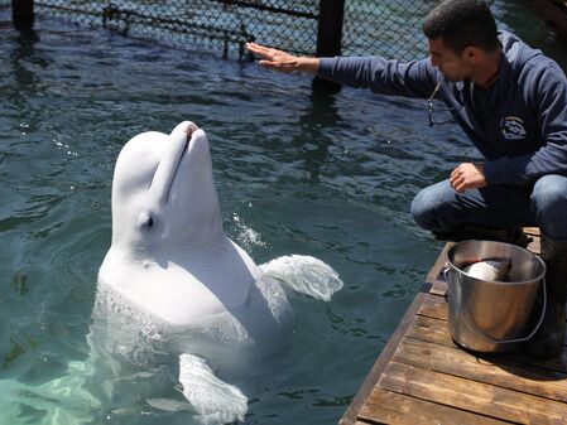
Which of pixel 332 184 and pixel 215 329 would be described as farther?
pixel 332 184

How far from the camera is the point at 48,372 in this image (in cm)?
484

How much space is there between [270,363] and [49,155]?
3.71 meters

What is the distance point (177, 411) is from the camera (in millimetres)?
4481

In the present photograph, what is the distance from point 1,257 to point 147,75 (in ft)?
14.9

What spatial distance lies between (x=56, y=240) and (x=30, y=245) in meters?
0.19

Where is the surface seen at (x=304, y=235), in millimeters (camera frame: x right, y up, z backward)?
(160, -170, -6563)

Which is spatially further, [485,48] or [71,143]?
[71,143]

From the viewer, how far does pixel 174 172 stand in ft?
14.8

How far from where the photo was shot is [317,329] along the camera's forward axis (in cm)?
527

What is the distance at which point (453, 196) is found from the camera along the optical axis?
15.3 ft

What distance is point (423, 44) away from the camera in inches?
498

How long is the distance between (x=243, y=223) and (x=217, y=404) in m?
2.73

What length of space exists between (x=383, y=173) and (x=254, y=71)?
333 centimetres

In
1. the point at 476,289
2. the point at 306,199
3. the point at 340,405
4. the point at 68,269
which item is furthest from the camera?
the point at 306,199

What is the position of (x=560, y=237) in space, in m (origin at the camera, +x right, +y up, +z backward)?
(1.24, -0.11, -3.99)

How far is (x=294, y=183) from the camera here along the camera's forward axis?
294 inches

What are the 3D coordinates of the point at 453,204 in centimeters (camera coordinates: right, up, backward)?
(90, 4, -465)

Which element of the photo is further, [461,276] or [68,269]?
[68,269]

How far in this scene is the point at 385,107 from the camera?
9577 millimetres

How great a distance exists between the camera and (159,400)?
14.9ft

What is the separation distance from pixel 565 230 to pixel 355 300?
77.4 inches

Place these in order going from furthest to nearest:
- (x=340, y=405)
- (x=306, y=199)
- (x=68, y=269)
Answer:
(x=306, y=199) > (x=68, y=269) > (x=340, y=405)
